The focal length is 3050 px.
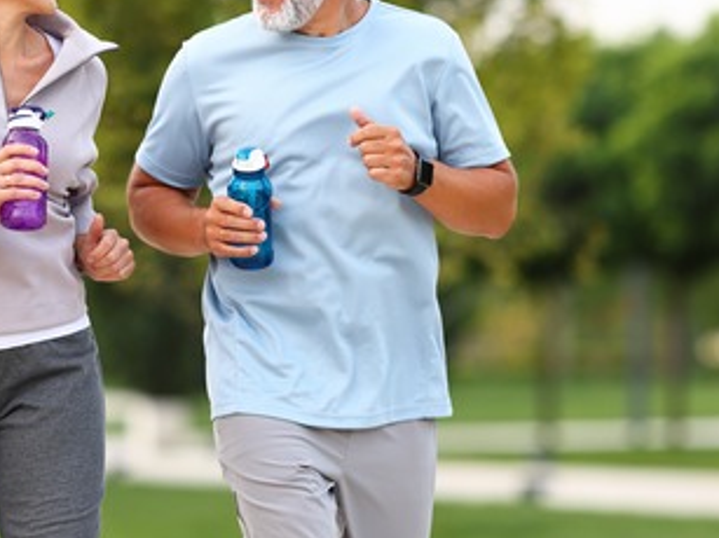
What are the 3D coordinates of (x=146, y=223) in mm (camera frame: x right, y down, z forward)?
(-451, -97, 6442)

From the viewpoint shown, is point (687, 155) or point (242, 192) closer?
point (242, 192)

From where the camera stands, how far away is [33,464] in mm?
6050

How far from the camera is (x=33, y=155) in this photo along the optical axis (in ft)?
19.2

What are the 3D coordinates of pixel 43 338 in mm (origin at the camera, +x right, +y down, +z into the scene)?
(-630, 137, 6053)

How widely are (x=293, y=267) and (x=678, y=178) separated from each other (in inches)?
1065

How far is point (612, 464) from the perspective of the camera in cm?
3047

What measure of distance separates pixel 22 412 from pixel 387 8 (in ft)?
3.85

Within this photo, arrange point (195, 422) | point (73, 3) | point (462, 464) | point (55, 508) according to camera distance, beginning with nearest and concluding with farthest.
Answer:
point (55, 508) → point (73, 3) → point (462, 464) → point (195, 422)

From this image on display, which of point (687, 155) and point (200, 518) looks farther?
point (687, 155)

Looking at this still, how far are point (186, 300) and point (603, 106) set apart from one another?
1297 cm

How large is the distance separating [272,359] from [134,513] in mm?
16256

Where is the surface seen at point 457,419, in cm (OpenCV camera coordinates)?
(154, 236, 4765)

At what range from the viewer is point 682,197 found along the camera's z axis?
32953 mm

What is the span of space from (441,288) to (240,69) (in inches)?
670

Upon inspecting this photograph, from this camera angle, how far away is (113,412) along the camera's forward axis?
177 feet

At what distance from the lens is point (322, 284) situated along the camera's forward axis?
6.18m

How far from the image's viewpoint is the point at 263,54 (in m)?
6.34

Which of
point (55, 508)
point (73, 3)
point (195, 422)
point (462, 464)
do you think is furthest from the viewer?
point (195, 422)

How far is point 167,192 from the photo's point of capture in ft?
21.1

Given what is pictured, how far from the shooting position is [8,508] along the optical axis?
6086 millimetres

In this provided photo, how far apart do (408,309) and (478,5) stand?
513 inches
